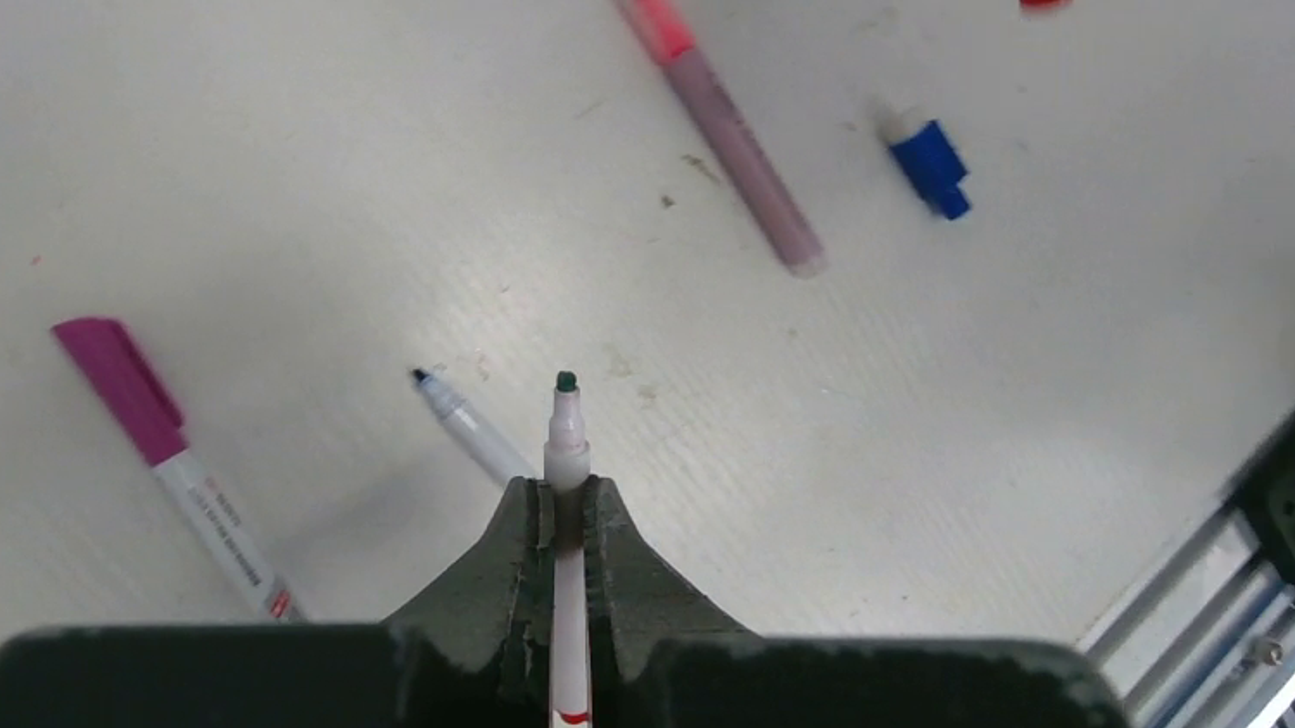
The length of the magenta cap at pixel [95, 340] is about 41 mm.
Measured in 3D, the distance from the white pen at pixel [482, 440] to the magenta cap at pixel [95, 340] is 103 mm.
